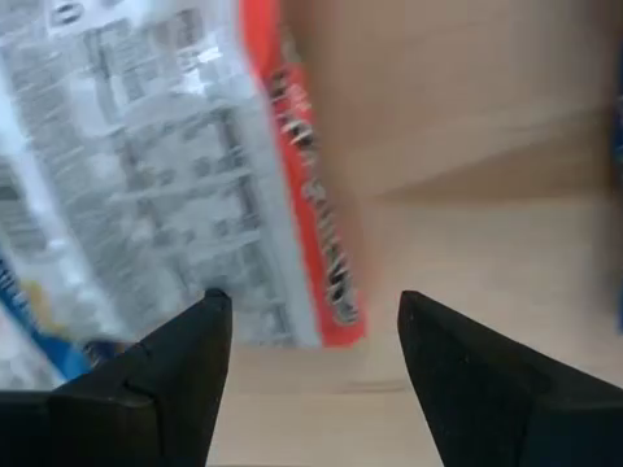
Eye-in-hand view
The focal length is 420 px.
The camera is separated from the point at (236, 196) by 10 cm.
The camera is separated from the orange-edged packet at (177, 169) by 9 cm.
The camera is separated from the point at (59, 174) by 10 cm.
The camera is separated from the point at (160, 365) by 6 cm.
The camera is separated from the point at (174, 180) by 10 cm.
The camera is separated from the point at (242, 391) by 18 cm.
